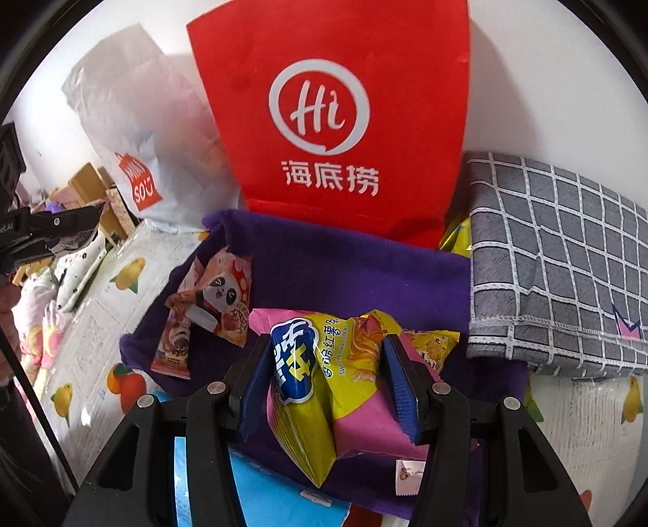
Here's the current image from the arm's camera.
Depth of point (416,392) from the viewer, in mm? 72 mm.
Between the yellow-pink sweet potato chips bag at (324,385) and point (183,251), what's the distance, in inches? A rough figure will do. 12 in.
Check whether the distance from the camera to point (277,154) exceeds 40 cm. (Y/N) N.
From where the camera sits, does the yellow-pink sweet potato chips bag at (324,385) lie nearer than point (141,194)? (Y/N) Y.
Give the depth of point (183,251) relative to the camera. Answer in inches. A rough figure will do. 12 in.
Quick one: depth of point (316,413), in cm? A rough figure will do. 9 cm.
